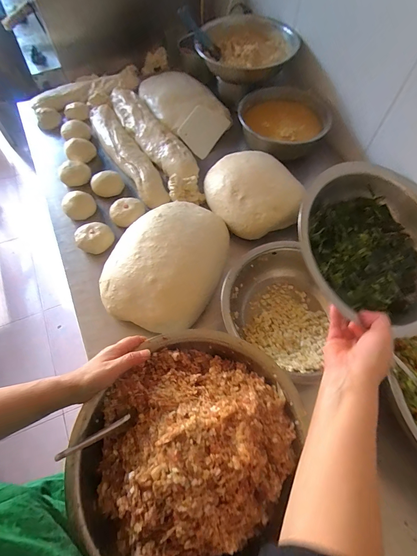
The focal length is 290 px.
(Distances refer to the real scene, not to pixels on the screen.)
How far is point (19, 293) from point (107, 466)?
1.49 metres

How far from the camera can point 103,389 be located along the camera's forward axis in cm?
44.7

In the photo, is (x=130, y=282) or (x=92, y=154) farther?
(x=92, y=154)

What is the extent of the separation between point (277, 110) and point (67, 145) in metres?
0.60

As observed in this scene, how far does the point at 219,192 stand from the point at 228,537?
24.20 inches

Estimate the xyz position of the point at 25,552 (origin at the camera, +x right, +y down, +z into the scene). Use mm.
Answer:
(-145, 218, 231)

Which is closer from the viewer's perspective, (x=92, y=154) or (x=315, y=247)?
(x=315, y=247)

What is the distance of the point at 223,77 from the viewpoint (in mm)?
831

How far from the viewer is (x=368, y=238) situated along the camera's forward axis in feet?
1.51

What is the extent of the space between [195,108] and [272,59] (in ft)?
0.87

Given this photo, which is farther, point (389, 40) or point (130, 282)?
point (389, 40)

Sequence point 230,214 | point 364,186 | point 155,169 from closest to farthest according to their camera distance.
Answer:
point 364,186 → point 230,214 → point 155,169

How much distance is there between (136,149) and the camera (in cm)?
80.7

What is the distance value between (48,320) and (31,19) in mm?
1234

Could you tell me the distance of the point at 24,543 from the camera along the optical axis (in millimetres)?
239

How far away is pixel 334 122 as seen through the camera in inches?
29.89

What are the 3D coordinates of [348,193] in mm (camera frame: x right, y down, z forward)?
(230, -139, 482)

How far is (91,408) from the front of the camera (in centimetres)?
44.1

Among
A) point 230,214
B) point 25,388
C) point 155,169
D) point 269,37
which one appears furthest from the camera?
point 269,37

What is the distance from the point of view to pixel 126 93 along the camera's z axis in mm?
949

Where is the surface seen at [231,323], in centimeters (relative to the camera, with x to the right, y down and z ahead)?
(4.2, 8.4, 54.1)

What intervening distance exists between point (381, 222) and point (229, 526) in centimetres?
48.6

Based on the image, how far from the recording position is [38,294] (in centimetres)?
159.7
